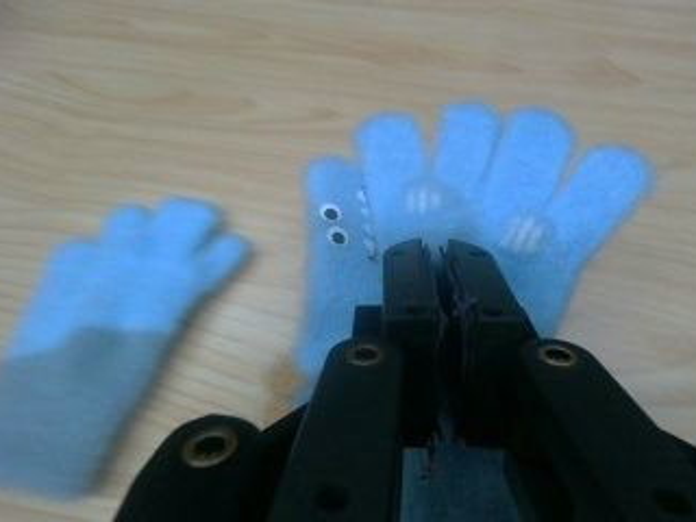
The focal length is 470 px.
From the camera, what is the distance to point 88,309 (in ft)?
0.66

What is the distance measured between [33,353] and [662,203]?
0.28 m

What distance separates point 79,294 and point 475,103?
0.705ft

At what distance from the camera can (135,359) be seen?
0.19m

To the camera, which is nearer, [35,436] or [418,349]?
[418,349]

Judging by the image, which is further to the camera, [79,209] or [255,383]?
[79,209]

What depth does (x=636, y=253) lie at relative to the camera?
0.648 feet

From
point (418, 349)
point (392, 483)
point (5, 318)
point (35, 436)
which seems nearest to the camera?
point (392, 483)

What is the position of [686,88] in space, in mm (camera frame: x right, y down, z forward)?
(189, -97, 247)

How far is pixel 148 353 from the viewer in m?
0.19

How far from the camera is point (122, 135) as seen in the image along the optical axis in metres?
0.27

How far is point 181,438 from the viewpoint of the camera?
0.199ft

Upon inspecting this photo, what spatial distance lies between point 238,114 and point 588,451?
26.1 centimetres

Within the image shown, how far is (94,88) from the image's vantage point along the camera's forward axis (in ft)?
0.98

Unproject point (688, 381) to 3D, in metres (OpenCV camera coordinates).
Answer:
(0.129, 0.046, 0.167)

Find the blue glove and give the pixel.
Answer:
(490, 205)

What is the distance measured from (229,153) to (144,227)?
0.197 feet

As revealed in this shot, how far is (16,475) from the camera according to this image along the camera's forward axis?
17.0cm
